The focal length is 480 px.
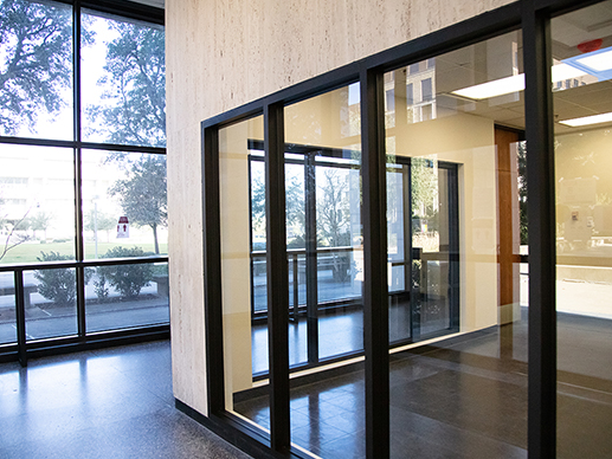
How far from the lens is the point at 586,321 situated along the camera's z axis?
1.63 metres

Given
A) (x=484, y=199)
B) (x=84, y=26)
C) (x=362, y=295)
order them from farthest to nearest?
1. (x=84, y=26)
2. (x=362, y=295)
3. (x=484, y=199)

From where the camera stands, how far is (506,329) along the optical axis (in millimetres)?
1863

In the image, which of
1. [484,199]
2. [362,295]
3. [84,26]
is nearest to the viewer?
[484,199]

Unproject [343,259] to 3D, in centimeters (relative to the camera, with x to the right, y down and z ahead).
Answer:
(21, 17, 268)

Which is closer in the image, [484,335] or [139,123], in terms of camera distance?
[484,335]

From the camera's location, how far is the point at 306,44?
8.55 ft

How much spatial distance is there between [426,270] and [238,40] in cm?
194

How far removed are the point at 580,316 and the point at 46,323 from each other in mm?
5534

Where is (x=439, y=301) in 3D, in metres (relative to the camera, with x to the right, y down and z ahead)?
(0.61, 0.33, 2.23)

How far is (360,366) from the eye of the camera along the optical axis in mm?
2473

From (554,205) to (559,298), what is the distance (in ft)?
1.04

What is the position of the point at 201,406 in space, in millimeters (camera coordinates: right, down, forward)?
(-776, 1317, 3554)

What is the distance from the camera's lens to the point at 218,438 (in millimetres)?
3330

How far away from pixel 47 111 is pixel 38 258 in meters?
1.70

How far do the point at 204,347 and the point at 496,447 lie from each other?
2.20m

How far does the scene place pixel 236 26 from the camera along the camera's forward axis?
3.14 metres

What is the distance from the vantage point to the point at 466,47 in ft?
6.28

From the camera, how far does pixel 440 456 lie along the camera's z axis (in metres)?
2.15

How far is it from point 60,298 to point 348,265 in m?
4.31

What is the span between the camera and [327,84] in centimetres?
251

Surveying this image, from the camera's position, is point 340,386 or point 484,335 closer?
point 484,335
